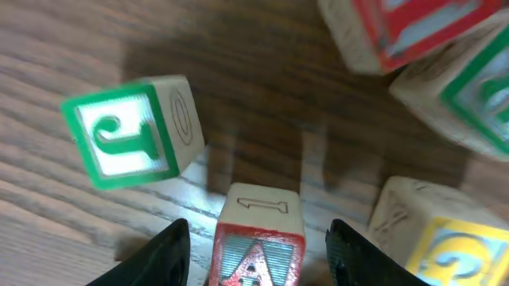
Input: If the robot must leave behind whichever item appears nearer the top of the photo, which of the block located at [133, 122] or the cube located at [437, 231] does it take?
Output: The cube
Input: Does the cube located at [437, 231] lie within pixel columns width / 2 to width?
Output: Yes
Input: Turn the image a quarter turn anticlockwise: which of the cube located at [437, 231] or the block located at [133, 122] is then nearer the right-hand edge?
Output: The cube
